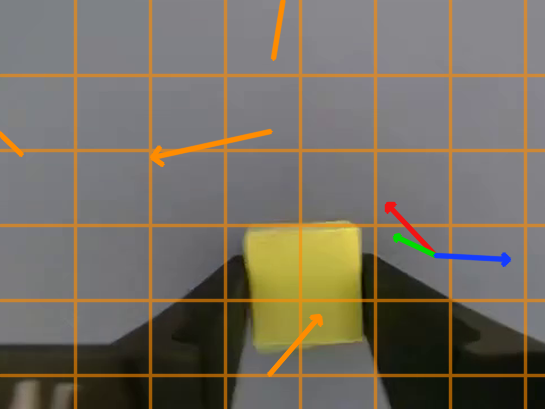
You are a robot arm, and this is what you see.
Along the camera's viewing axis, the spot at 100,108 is 0.10 meters out.
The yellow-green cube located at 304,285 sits 0.09 meters from the camera.
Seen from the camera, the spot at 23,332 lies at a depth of 0.10 meters.
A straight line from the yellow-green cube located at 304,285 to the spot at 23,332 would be 0.08 meters long.
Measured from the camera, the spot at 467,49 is 0.10 meters away.
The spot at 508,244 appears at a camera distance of 0.11 meters.
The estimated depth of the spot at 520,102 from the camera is 0.10 meters.
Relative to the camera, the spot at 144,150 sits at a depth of 0.10 meters.
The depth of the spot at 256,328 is 0.09 meters.
